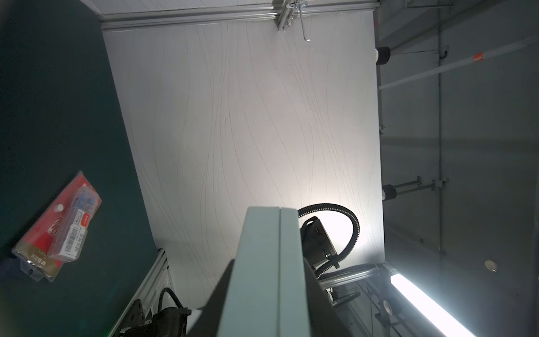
Gripper needs to go left or right to reach the red blister packet located at 58,222? Answer: Left.
the box located at 262,277 less than 80 millimeters from the end effector fingertips Answer: Yes.
What is the depth value of the red blister packet located at 58,222, in mm? A rough figure will do. Answer: ~324 millimeters.
